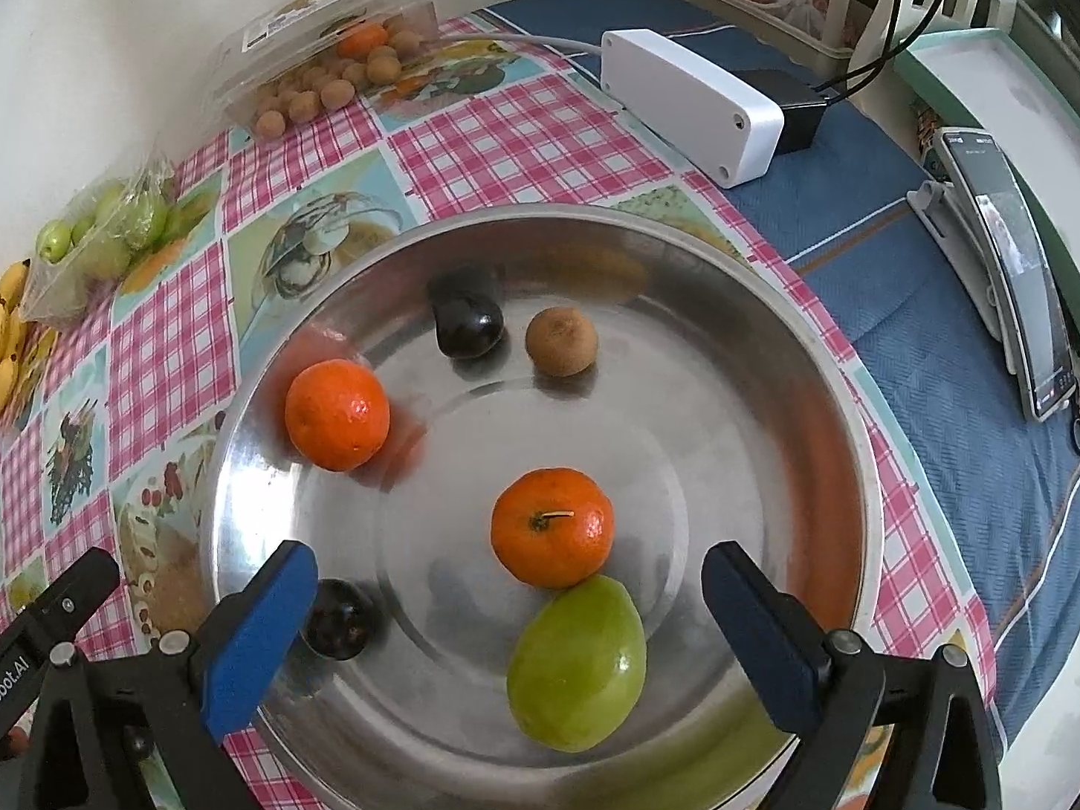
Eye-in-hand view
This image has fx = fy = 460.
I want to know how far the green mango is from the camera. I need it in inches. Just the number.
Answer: 4.2
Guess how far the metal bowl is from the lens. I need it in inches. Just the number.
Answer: 5.0
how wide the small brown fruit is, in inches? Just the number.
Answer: 1.0
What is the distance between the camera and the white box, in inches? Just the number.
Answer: 6.7
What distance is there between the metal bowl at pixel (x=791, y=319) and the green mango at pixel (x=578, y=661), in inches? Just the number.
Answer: 4.9
